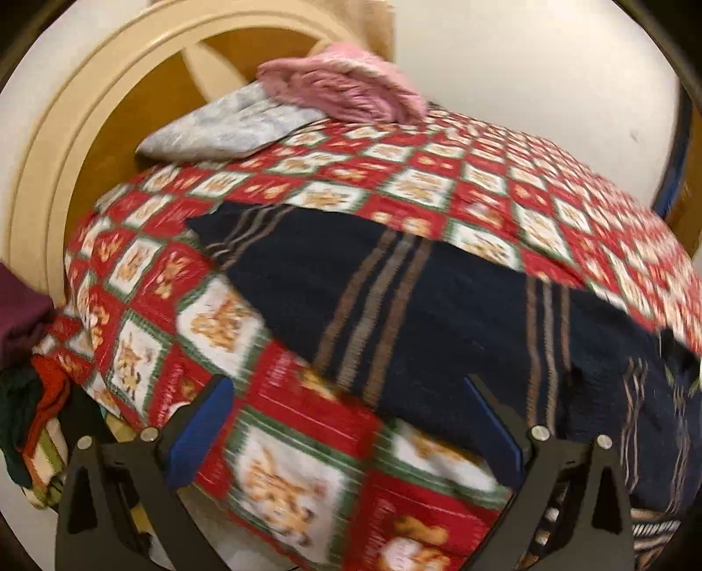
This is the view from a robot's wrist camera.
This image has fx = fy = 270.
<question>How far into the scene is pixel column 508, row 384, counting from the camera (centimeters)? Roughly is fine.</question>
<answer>About 15 cm</answer>
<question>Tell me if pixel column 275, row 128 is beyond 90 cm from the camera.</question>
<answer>No</answer>
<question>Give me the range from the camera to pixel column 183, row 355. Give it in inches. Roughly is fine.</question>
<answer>About 7 in</answer>
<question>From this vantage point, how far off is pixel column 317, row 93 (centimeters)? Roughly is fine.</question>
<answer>About 59 cm</answer>
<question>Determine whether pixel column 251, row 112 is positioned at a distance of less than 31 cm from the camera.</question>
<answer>No</answer>
